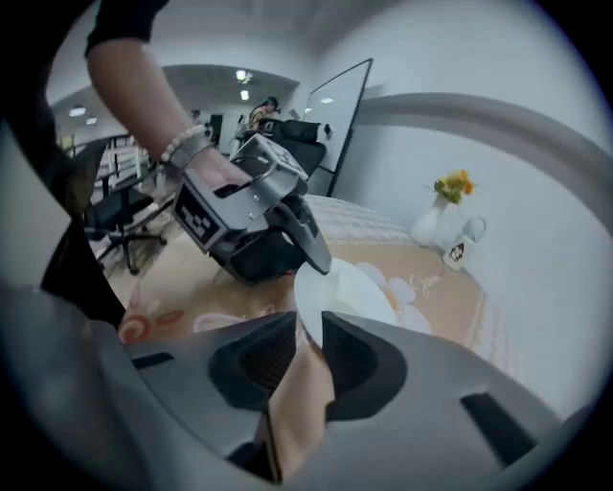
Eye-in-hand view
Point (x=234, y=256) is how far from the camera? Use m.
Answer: around 0.141 metres
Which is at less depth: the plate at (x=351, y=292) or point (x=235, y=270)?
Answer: point (x=235, y=270)
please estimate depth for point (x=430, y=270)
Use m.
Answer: around 0.312 metres
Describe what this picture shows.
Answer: A fisheye view from a gripper shows a person's arm with a second handheld gripper reaching over a white plate on a patterned tablecloth, with a vase of flowers by the wall and an office-like room behind.
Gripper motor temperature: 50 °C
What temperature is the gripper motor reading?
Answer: 50 °C
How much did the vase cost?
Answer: Can't tell from the photo.
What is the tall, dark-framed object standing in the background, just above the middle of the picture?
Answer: It is a whiteboard.
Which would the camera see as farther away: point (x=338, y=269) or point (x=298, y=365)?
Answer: point (x=338, y=269)
